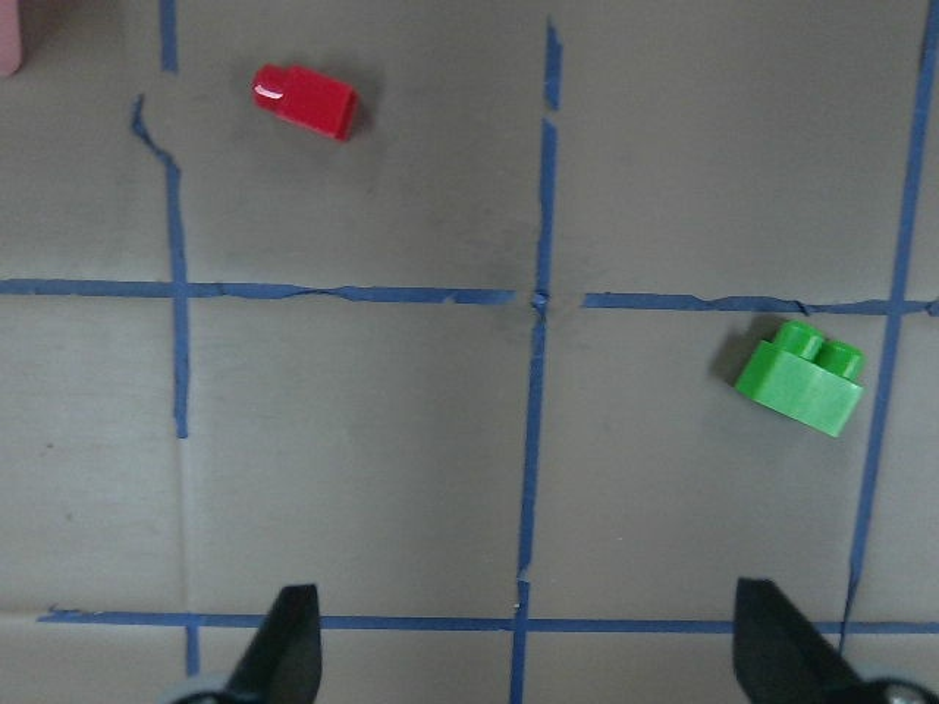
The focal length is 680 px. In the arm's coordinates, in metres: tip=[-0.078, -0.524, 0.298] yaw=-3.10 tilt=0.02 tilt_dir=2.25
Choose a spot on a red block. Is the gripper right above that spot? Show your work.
Red block: at (308, 99)
Where the gripper would land: (485, 380)
Gap right in the picture: about -0.099 m
Gap up in the picture: about 0.176 m
Picture right, in the arm's axes = (cos(yaw), sin(yaw)) = (cos(-3.10), sin(-3.10)) = (-0.999, -0.042)
Picture up, in the arm's axes = (-sin(yaw), cos(yaw)) = (0.042, -0.999)
Move = gap right * picture right + gap up * picture up = -0.099 * (-0.999, -0.042) + 0.176 * (0.042, -0.999) = (0.106, -0.172) m
Goal = tip + move = (-0.078, -0.524) + (0.106, -0.172) = (0.028, -0.696) m
Length of the move = sqrt(0.106^2 + (-0.172)^2) = 0.202 m
Lined up (within 0.02 m)? 0.202 >= 0.02, so no
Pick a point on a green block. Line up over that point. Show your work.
Green block: at (803, 374)
Where the gripper would land: (485, 380)
Gap right in the picture: about 0.200 m
Gap up in the picture: about 0.003 m
Picture right, in the arm's axes = (cos(yaw), sin(yaw)) = (cos(-3.10), sin(-3.10)) = (-0.999, -0.042)
Picture up, in the arm's axes = (-sin(yaw), cos(yaw)) = (0.042, -0.999)
Move = gap right * picture right + gap up * picture up = 0.200 * (-0.999, -0.042) + 0.003 * (0.042, -0.999) = (-0.200, -0.011) m
Goal = tip + move = (-0.078, -0.524) + (-0.200, -0.011) = (-0.278, -0.535) m
Length of the move = sqrt((-0.200)^2 + (-0.011)^2) = 0.200 m
Lined up before moving (within 0.02 m)? 0.200 >= 0.02, so no
